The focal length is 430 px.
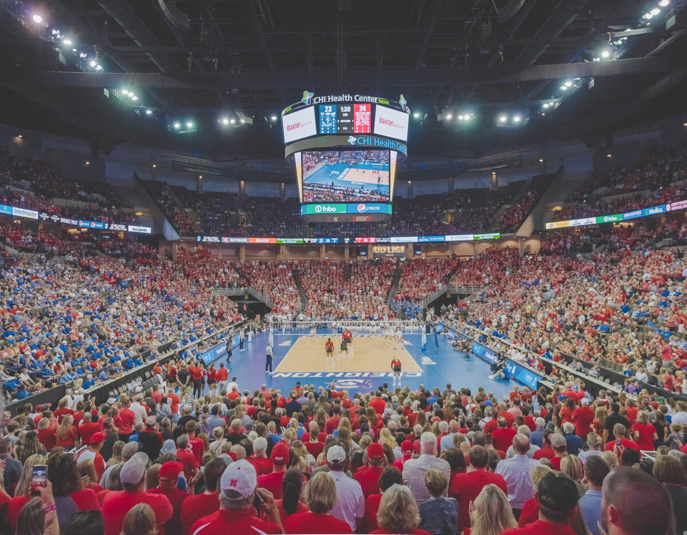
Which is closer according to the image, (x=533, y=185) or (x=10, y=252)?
(x=10, y=252)

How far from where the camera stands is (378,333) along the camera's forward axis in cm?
3409

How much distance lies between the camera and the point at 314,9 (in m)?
20.6

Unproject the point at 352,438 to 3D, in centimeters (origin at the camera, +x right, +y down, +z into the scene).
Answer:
(16, 301, 760)

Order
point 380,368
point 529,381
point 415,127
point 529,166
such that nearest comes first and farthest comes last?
1. point 529,381
2. point 380,368
3. point 415,127
4. point 529,166

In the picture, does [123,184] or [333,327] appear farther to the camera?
[123,184]

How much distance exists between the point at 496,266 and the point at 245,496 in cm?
4310

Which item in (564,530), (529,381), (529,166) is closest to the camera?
(564,530)

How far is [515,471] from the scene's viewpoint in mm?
5105

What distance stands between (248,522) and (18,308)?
2168 centimetres

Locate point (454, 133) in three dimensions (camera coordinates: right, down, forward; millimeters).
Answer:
(11421, -13799, 44156)

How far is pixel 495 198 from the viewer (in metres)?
50.9

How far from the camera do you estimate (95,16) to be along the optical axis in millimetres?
19609

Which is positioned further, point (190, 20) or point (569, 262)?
point (569, 262)

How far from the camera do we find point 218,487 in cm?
409

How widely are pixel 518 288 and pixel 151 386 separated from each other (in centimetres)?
2809

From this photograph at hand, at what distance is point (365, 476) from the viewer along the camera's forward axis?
5141 millimetres

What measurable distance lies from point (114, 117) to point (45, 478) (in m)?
42.0

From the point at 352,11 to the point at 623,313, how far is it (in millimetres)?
19698

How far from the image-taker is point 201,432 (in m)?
8.24

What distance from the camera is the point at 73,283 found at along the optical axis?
2684 centimetres

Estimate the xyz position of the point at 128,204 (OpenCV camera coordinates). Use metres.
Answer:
(-21.97, -6.44, 44.00)

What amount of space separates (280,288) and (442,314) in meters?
16.4
